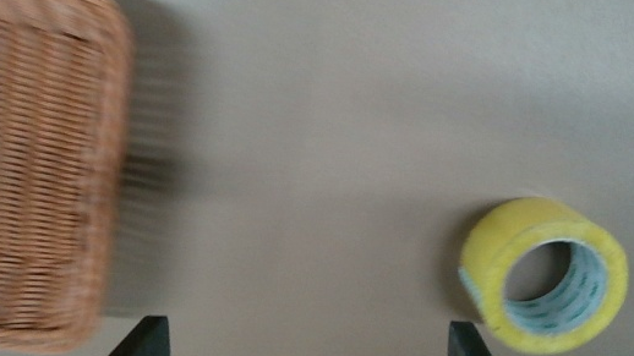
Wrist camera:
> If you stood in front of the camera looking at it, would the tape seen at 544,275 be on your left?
yes
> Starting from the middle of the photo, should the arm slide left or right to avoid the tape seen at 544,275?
left
